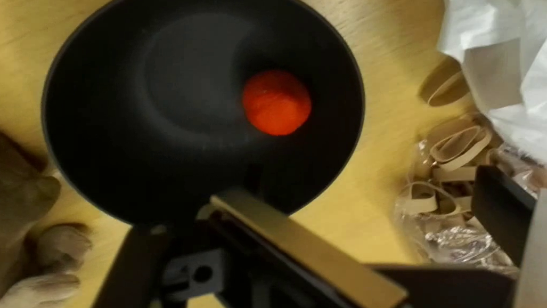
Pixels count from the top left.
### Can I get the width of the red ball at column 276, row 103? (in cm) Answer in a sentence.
The red ball at column 276, row 103 is approximately 4.3 centimetres in width.

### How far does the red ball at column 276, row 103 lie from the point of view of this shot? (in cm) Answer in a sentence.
Measured from the camera, the red ball at column 276, row 103 is 23.9 centimetres away.

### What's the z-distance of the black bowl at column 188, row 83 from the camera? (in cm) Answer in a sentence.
Along the camera's viewing axis, the black bowl at column 188, row 83 is 26.3 centimetres out.

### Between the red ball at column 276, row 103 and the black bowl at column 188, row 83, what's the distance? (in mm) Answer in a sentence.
A straight line from the red ball at column 276, row 103 to the black bowl at column 188, row 83 would be 67 millimetres long.

